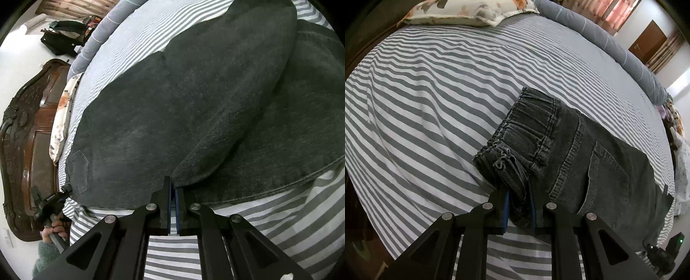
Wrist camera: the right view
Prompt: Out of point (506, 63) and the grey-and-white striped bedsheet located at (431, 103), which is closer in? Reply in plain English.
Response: Of point (506, 63) and the grey-and-white striped bedsheet located at (431, 103), the one in front from the camera's view is the grey-and-white striped bedsheet located at (431, 103).

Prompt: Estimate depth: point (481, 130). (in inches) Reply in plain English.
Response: Point (481, 130) lies at roughly 6.0 inches from the camera.

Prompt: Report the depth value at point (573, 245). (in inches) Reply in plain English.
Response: Point (573, 245) is at a depth of 1.7 inches.

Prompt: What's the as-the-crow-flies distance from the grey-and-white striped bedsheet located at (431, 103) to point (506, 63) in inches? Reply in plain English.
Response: Taking depth into account, the grey-and-white striped bedsheet located at (431, 103) and point (506, 63) are 5.8 inches apart.

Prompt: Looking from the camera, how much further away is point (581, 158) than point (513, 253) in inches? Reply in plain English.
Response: The camera's distance to point (581, 158) is greater than its distance to point (513, 253) by 1.6 inches.

